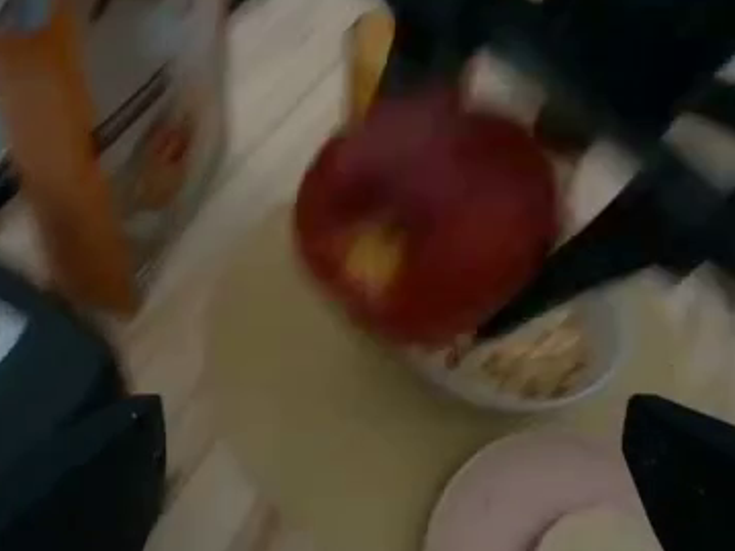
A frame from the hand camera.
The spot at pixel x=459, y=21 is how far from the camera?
23.0 cm
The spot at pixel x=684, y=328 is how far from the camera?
54.8 cm
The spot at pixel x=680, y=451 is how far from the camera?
9.2 cm
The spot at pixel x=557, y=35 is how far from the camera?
21.4 cm
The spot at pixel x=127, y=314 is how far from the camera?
46.7 cm
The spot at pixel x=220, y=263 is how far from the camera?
51.3 cm
